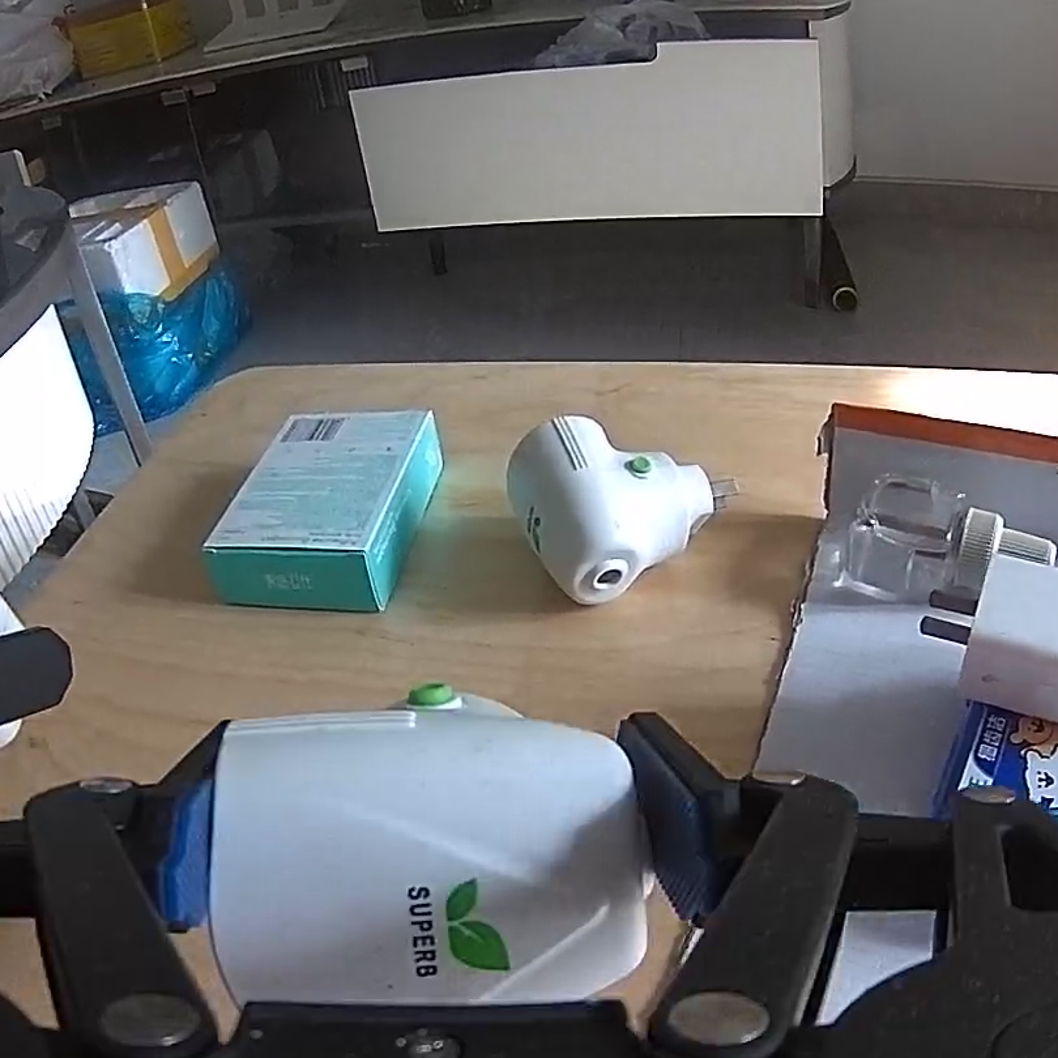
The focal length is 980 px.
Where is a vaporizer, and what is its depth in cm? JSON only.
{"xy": [592, 524], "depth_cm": 32.5}
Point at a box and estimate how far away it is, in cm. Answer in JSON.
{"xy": [327, 527], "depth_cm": 36.2}
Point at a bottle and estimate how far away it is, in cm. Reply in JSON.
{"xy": [938, 533], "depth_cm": 30.1}
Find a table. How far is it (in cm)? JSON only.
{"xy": [115, 635], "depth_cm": 38.1}
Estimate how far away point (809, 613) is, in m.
0.32
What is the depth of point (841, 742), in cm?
27.3
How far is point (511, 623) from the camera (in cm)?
34.8
